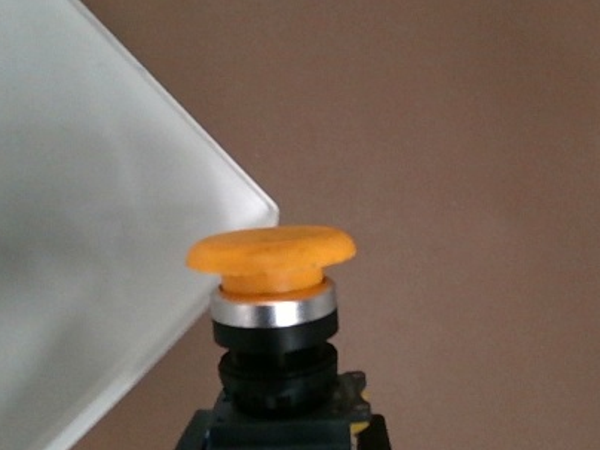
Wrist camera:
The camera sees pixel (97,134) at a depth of 24.3 cm.
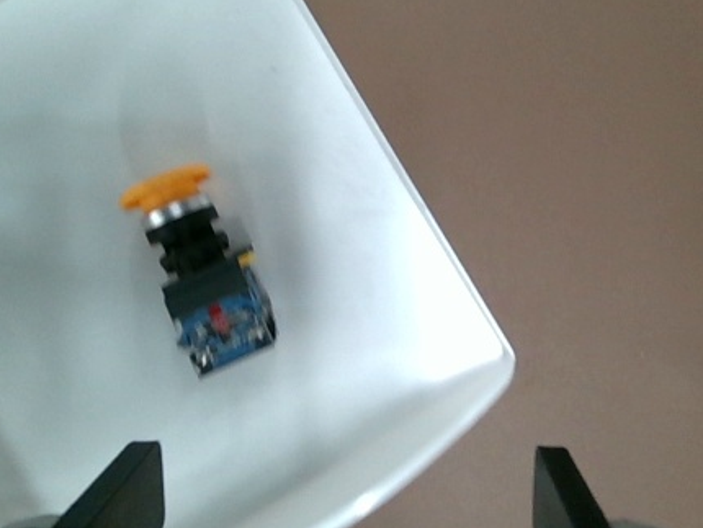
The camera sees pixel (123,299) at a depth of 28.8 cm.
